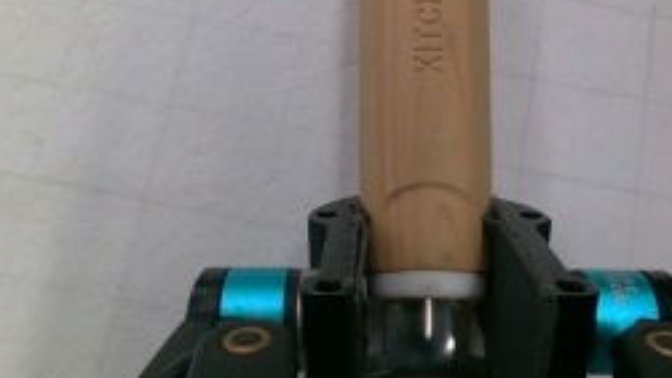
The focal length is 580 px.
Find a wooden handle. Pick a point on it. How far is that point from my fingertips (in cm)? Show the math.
Where the fingertips would meet: pixel (420, 252), depth: about 11.2 cm
Wooden handle: pixel (421, 60), depth: about 8.6 cm
Ahead = object depth - fingertip depth = 8.6 - 11.2 = -2.6 cm
Right of the fingertips: about -0.2 cm
Down from the fingertips: about -3.0 cm
Straight-line distance = sqrt(ahead^2 + right^2 + down^2) = sqrt((-2.6)^2 + (-0.2)^2 + (-3.0)^2) = 4.0 cm
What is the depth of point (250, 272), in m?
0.082
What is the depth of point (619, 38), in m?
0.121
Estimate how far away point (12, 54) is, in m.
0.119
